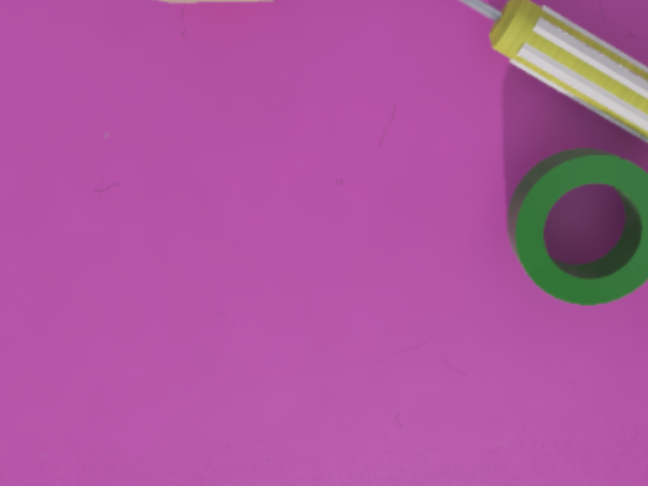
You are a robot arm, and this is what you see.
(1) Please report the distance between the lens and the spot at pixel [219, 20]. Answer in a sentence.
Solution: The spot at pixel [219, 20] sits 0.278 metres from the camera.
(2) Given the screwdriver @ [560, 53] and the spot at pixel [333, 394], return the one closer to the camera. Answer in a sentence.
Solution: The nearer to the camera, of the screwdriver @ [560, 53] and the spot at pixel [333, 394], is the screwdriver @ [560, 53].
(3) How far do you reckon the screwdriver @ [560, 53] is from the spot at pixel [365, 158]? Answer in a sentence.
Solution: The estimated distance from the spot at pixel [365, 158] to the screwdriver @ [560, 53] is 0.072 metres.
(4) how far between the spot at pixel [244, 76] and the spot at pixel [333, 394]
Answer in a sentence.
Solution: A straight line from the spot at pixel [244, 76] to the spot at pixel [333, 394] would be 0.119 metres long.
